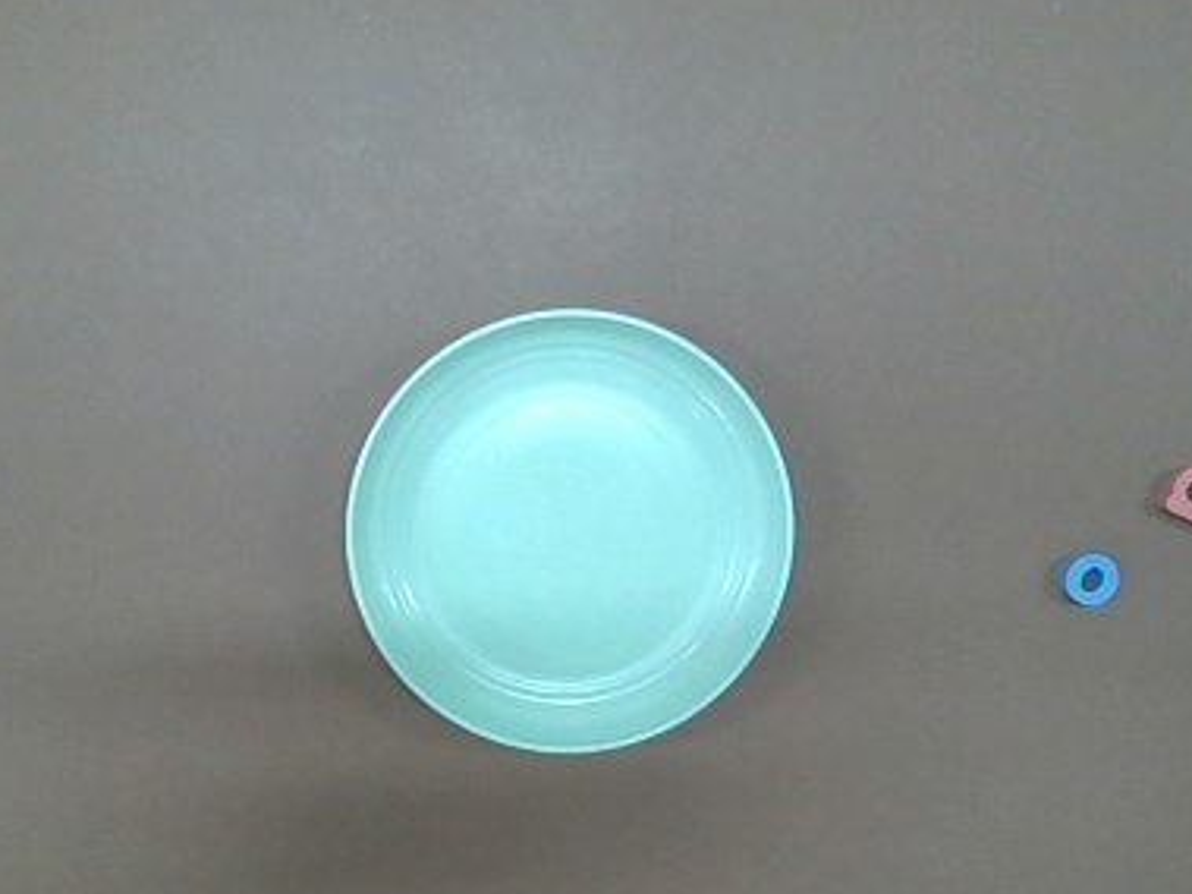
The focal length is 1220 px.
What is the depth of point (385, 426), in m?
0.531
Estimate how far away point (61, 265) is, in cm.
53.8
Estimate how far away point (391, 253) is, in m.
0.540
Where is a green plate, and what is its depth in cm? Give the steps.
Pixel: (567, 498)
Edge pixels: (347, 530), (794, 530)
Size in pixels = 794 − 347 = 447 px
True size ≈ 19.7 cm
Distance = focal length × true size / size in pixels = 1220 × 19.7 / 447 = 53.8 cm
